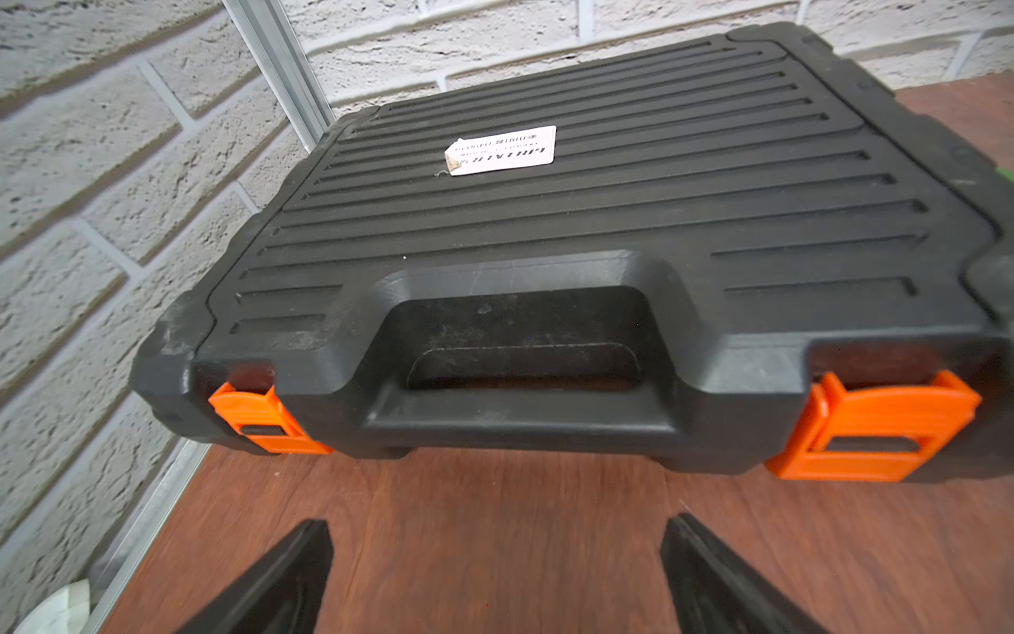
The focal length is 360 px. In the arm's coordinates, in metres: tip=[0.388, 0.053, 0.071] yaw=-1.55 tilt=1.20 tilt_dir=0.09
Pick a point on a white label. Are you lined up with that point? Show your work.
White label: at (523, 148)
Where the gripper would land if lowered straight down: (531, 568)
Gap right in the image: about 0.015 m (measured parallel to the ground, though from here the point appears left of the landing spot)
Gap up in the image: about 0.176 m
Image right, in the arm's axes = (cos(yaw), sin(yaw)) = (cos(-1.55), sin(-1.55)) = (0.021, -1.000)
Image up, in the arm's axes = (-sin(yaw), cos(yaw)) = (1.000, 0.021)
Move = gap right * image right + gap up * image up = 0.015 * (0.021, -1.000) + 0.176 * (1.000, 0.021) = (0.176, -0.011) m
Goal = tip + move = (0.388, 0.053) + (0.176, -0.011) = (0.564, 0.042) m
Length of the move = sqrt(0.176^2 + (-0.011)^2) = 0.176 m
Lined up (within 0.02 m)? 0.176 >= 0.02, so no
